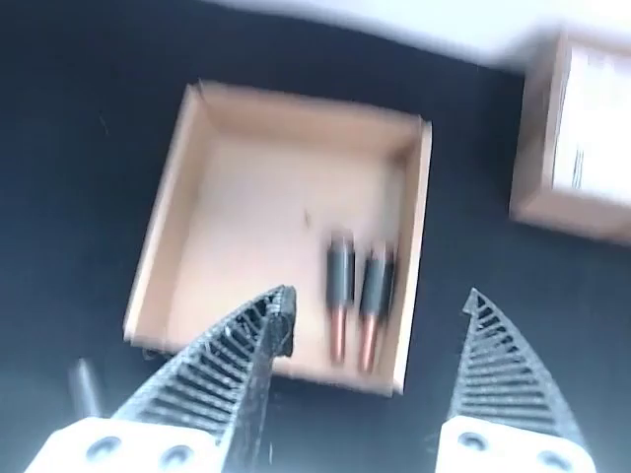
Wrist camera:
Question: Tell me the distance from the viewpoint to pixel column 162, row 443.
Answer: 7.4 cm.

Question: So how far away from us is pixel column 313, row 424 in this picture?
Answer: 26.6 cm.

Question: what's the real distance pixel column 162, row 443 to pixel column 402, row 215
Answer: 22.5 cm.

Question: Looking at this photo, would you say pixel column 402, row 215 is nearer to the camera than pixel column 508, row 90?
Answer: Yes.

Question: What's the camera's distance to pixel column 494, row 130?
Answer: 31.3 cm.

